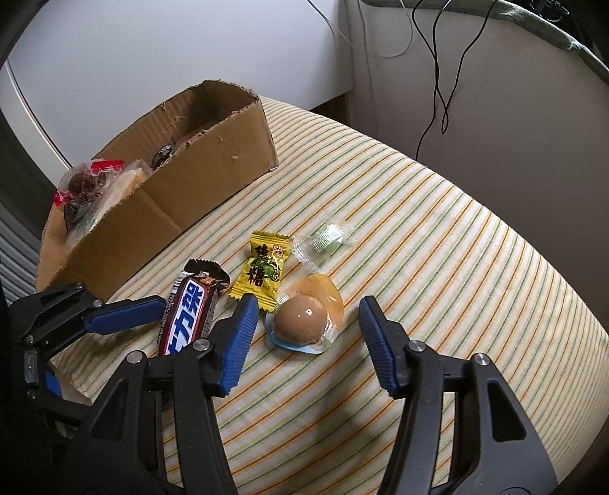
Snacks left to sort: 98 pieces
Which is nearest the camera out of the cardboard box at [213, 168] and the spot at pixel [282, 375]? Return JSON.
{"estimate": "spot at pixel [282, 375]"}
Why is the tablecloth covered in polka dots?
The tablecloth doesn't have polka dots; it has stripes.
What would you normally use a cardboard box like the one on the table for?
It is normally used for storing or carrying things.
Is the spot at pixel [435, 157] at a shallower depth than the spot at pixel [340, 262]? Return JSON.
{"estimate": false}
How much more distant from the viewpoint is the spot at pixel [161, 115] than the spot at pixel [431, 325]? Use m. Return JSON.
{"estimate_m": 0.112}
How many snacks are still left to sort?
98 pieces
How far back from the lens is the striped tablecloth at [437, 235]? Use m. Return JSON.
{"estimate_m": 0.137}
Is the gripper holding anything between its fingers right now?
No, its fingers are open and it isn't holding anything.
